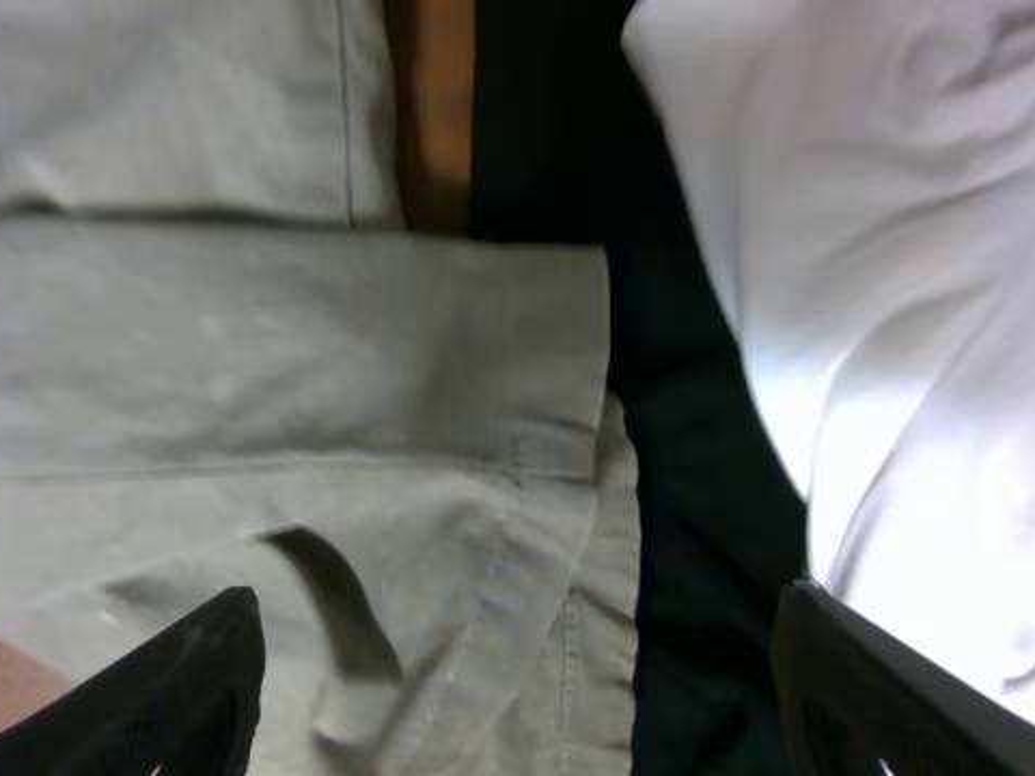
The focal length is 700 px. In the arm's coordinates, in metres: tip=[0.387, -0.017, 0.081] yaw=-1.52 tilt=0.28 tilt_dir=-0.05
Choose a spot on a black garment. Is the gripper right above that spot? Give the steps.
Black garment: at (574, 182)
Going straight down, the gripper lands at: (505, 486)
Error right in the picture ≈ 0.016 m
Error up in the picture ≈ 0.072 m
Picture right, in the arm's axes = (cos(yaw), sin(yaw)) = (cos(-1.52), sin(-1.52)) = (0.051, -0.999)
Picture up, in the arm's axes = (-sin(yaw), cos(yaw)) = (0.999, 0.051)
Move = error right × picture right + error up × picture up = 0.016 × (0.051, -0.999) + 0.072 × (0.999, 0.051) = (0.073, -0.012) m
Target = tip + move = (0.387, -0.017) + (0.073, -0.012) = (0.460, -0.029) m
Length of the move = √(0.073² + (-0.012)²) = 0.074 m
Lined up (within 0.02 m)? 0.074 ≥ 0.02, so no
